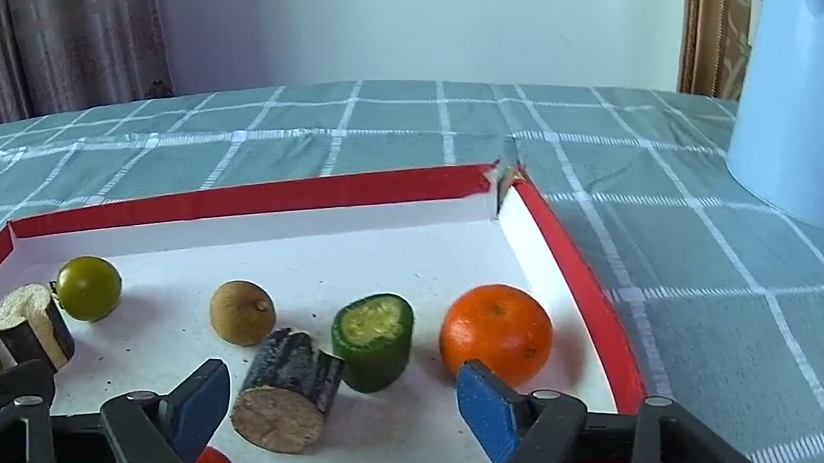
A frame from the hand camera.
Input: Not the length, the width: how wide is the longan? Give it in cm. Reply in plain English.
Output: The real width of the longan is roughly 3.0 cm.
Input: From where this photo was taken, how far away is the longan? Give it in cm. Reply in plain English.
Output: Seen from the camera, the longan lies at a depth of 21.6 cm.
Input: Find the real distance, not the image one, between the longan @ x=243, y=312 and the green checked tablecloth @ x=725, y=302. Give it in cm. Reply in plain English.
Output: As the crow flies, the longan to the green checked tablecloth is 24.6 cm.
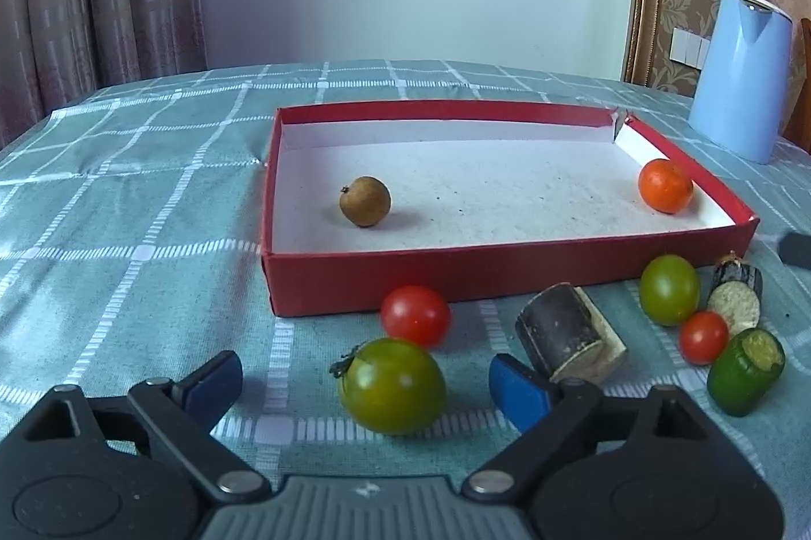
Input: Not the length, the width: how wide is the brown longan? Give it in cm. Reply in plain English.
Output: The real width of the brown longan is roughly 2.7 cm.
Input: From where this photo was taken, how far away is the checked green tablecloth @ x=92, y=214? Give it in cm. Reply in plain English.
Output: Seen from the camera, the checked green tablecloth lies at a depth of 25.1 cm.
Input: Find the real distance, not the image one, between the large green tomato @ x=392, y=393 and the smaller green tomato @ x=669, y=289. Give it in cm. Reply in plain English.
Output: As the crow flies, the large green tomato @ x=392, y=393 to the smaller green tomato @ x=669, y=289 is 13.8 cm.
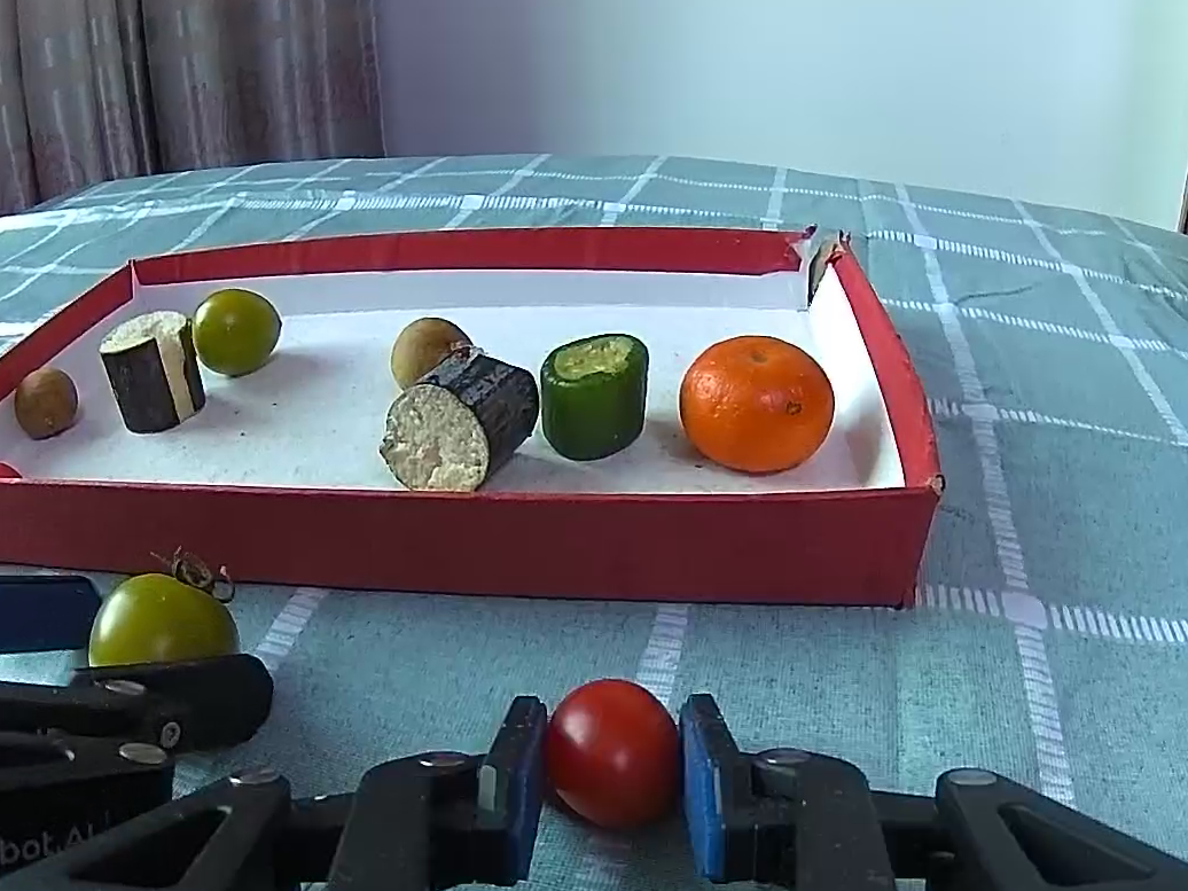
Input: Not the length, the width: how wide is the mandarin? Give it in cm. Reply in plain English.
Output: The real width of the mandarin is roughly 4.5 cm.
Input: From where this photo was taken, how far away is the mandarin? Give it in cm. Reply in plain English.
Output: Seen from the camera, the mandarin lies at a depth of 23.7 cm.
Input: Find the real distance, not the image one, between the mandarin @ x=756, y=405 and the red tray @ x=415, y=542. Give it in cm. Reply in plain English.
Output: As the crow flies, the mandarin to the red tray is 10.1 cm.
